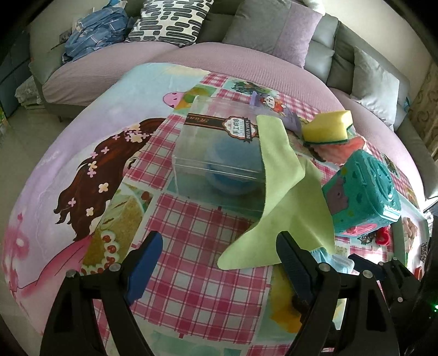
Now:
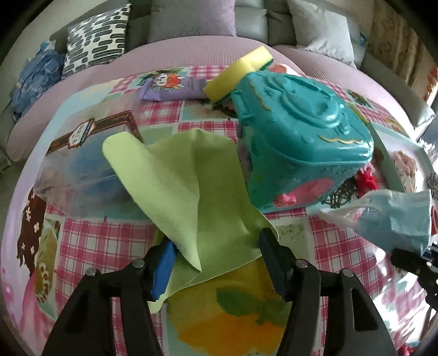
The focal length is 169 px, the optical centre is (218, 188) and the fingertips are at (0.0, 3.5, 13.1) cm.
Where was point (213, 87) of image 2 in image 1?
[312, 130]
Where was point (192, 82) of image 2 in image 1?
[290, 114]
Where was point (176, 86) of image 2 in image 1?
[281, 113]
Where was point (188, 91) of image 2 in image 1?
[288, 121]
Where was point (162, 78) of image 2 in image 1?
[270, 99]
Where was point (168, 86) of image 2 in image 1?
[276, 110]
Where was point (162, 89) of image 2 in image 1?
[271, 110]
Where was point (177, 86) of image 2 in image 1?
[282, 114]
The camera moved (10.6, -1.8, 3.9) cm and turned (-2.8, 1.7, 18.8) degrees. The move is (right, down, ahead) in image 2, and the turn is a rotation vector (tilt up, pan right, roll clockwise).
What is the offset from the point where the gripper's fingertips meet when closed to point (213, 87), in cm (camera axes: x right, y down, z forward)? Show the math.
Match in image 1: (312, 130)
Lens distortion: too large to triangulate
Depth: about 17.5 cm
Right of the camera: about -0.6 cm
Down from the camera: about -12.1 cm
From the fingertips = (right, down, depth) - fingertips = (-0.6, -12.1, 17.5) - (0.0, 3.5, 13.1) = (-0.6, -15.6, 4.4) cm
If I closed now, would that point be between the fingertips? no
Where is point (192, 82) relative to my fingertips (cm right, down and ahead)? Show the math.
Match in image 1: (290, 114)
Lens distortion: too large to triangulate
Depth: about 20.8 cm
Right of the camera: about -3.8 cm
Down from the camera: about -15.5 cm
From the fingertips = (right, down, depth) - fingertips = (-3.8, -15.5, 20.8) - (0.0, 3.5, 13.1) = (-3.8, -19.0, 7.7) cm
If I closed now, would that point be between the fingertips? no
